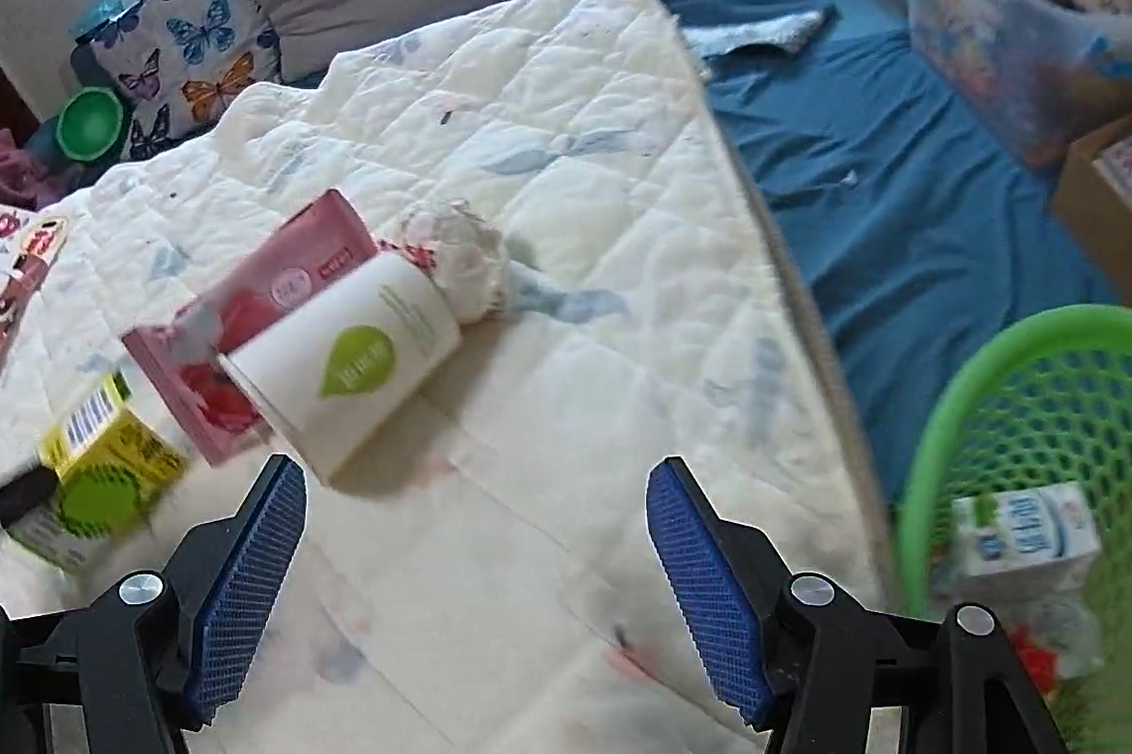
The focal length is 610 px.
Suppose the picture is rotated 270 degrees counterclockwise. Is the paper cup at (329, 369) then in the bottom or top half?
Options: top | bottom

top

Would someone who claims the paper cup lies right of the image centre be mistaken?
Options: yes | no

yes

